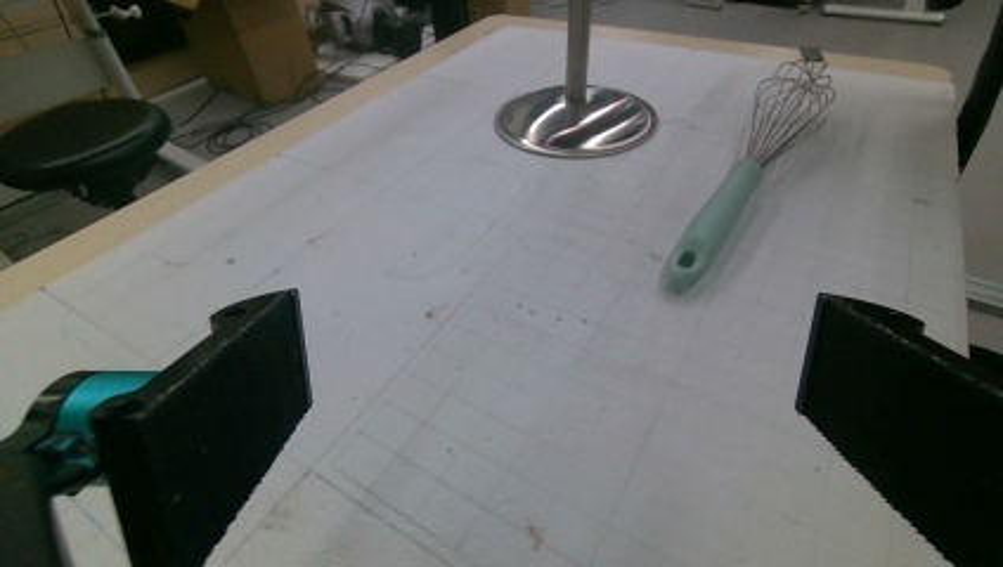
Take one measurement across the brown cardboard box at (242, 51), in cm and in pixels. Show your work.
Actual size ≈ 46.8 cm
Edge pixels: (195, 51), (311, 51)
Apparent size = 311 - 195 = 116 px
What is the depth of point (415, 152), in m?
0.45
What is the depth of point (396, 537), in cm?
20.9
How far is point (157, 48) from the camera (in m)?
2.09
